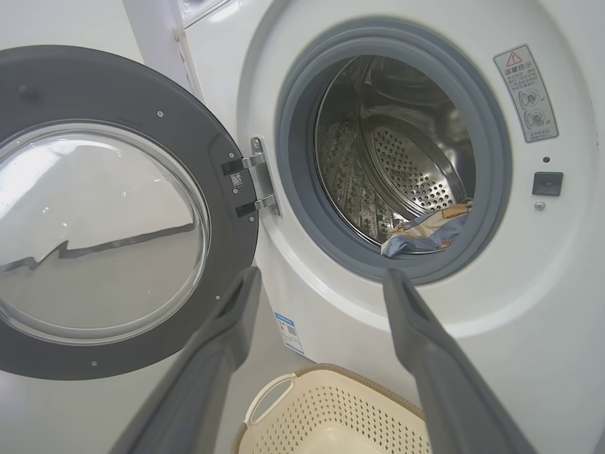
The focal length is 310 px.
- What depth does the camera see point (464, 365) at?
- Looks like 6.6 cm.
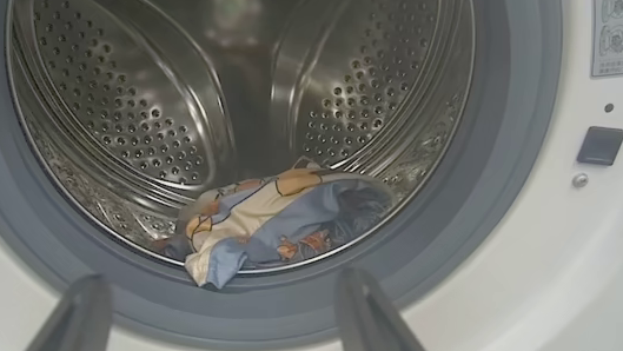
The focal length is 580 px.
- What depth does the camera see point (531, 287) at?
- Looks like 38.2 cm.
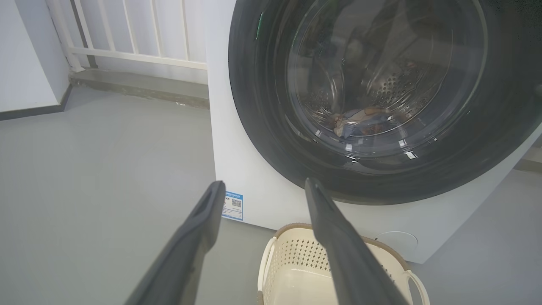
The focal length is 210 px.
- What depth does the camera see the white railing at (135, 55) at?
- Looks like 122.2 cm.
